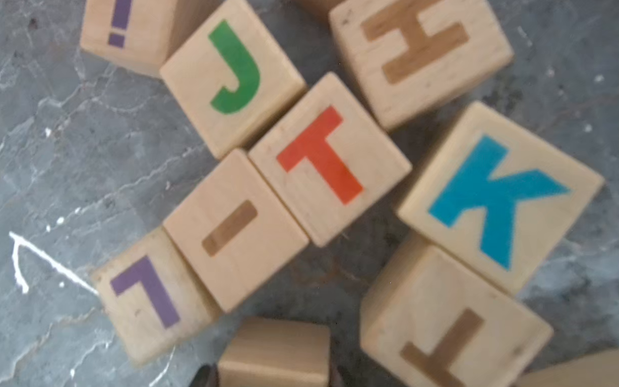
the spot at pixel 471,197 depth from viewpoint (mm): 78
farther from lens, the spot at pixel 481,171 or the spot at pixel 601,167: spot at pixel 601,167
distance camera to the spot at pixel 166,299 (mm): 92
